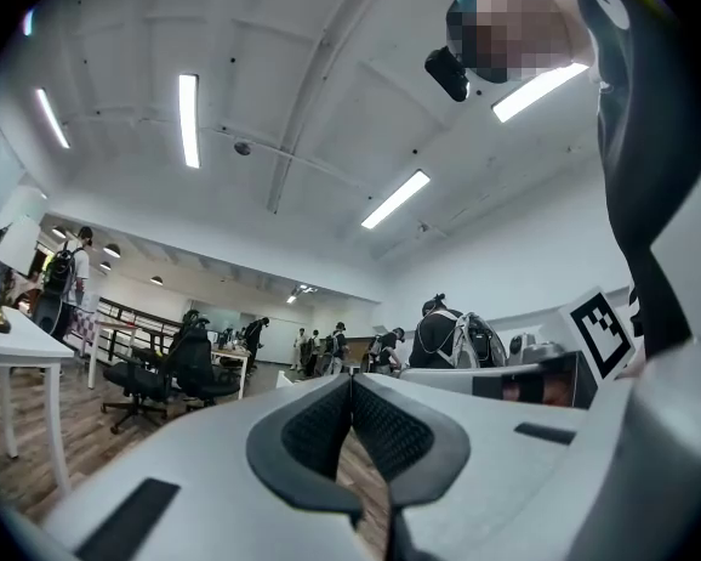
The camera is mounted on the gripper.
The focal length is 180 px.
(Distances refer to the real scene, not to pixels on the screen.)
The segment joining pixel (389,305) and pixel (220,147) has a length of 4.3 m.
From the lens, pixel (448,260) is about 3.0 m away.
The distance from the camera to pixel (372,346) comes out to 2.7 m.
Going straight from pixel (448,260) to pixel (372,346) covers 2.0 m.
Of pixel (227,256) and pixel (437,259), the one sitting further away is pixel (437,259).
